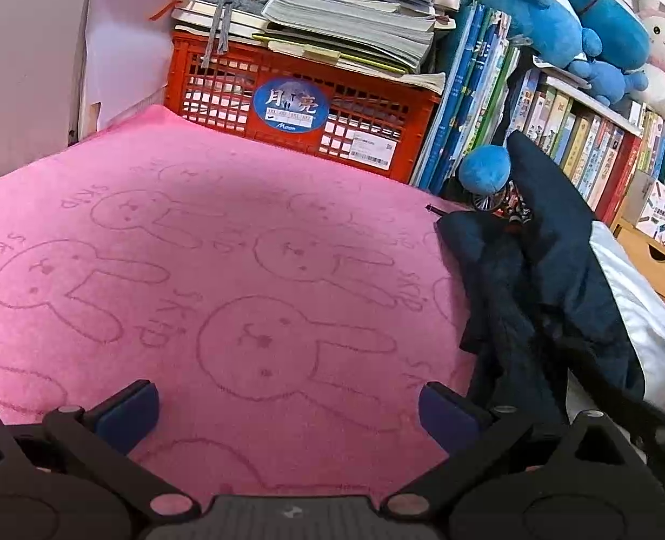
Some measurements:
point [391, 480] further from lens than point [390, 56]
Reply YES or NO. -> NO
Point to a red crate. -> [293, 96]
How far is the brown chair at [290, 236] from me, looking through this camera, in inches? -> not in the image
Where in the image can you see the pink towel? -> [131, 274]
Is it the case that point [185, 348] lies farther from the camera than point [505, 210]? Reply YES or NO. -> NO
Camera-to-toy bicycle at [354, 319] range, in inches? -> no toy bicycle visible
